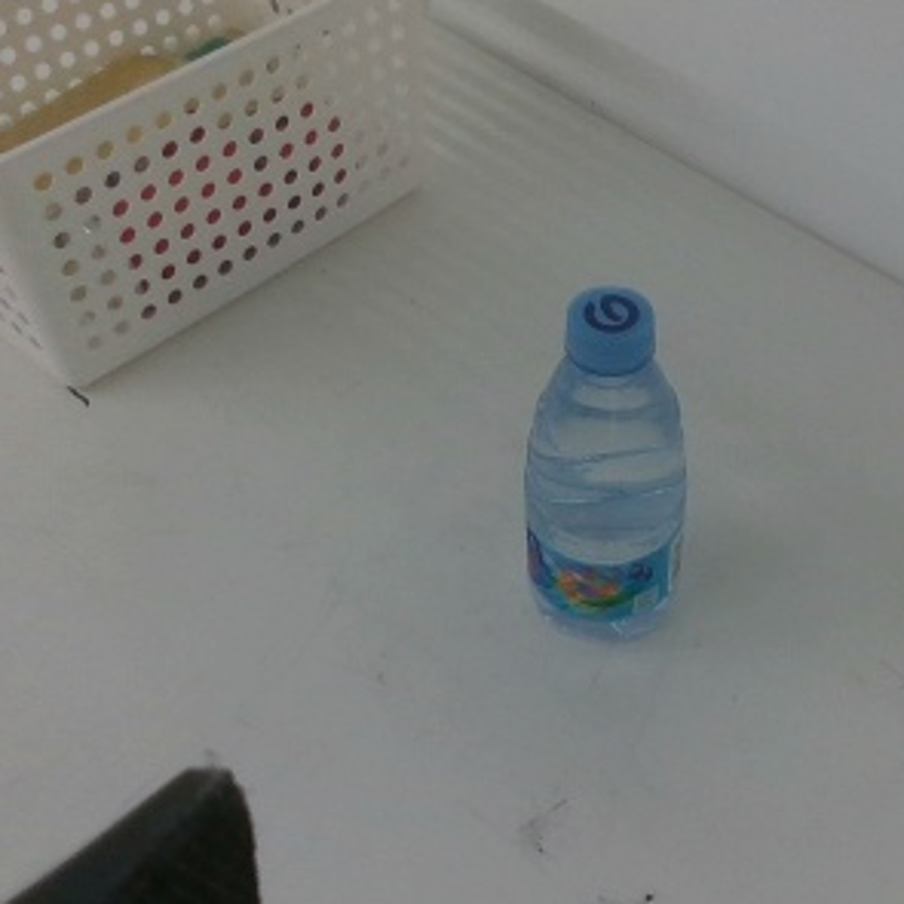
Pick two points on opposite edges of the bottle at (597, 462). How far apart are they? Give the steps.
Real size: about 5.8 cm
Edges: (528, 462), (684, 462)
Size in pixels = 684 - 528 = 156 px
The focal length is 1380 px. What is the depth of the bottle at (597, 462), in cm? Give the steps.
Distance = focal length * real size / size in pixels = 1380 * 5.8 / 156 = 51.3 cm
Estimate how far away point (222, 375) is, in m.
0.687
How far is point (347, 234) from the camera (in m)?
0.757
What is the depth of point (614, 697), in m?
0.575
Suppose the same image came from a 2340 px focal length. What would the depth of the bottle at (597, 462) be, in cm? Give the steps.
Distance = focal length * real size / size in pixels = 2340 * 5.8 / 156 = 87.0 cm
